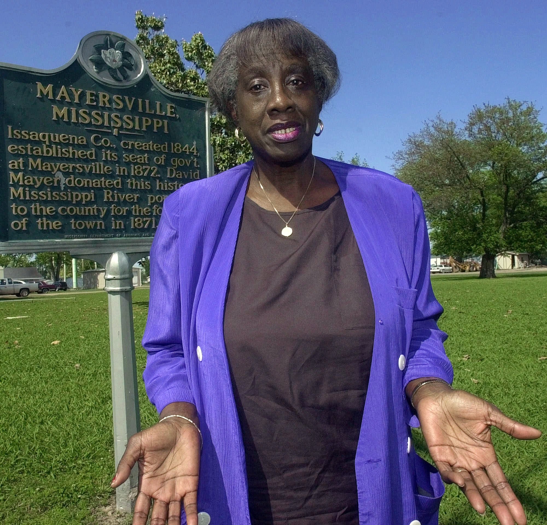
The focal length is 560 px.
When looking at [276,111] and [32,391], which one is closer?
[276,111]

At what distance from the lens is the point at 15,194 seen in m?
3.28

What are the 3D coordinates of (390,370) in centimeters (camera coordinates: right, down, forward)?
(33, 30, 155)

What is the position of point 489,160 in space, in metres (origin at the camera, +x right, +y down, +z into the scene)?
(13.33, -6.26, 34.44)

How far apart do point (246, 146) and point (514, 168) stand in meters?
27.0

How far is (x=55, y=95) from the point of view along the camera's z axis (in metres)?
3.26

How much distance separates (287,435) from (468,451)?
1.58 ft

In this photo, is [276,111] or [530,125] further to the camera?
[530,125]

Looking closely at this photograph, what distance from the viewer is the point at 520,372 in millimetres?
5852

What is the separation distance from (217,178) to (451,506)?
8.16 ft

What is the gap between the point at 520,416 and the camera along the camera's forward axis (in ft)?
14.6

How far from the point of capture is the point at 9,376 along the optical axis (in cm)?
668

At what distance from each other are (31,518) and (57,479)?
0.49 metres

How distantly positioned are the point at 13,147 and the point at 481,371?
4932 millimetres

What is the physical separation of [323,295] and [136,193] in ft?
7.65

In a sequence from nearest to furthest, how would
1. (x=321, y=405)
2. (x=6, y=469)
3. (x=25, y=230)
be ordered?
(x=321, y=405), (x=25, y=230), (x=6, y=469)

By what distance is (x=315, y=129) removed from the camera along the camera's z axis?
73.7 inches

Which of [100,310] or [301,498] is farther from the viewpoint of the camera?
[100,310]

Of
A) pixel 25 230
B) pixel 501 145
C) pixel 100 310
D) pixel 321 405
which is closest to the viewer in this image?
pixel 321 405

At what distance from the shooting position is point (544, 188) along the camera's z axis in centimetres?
3516

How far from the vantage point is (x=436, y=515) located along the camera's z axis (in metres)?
1.81

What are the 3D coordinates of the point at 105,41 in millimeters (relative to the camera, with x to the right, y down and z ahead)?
(-989, -1307, 3303)

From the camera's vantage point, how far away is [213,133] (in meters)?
10.7
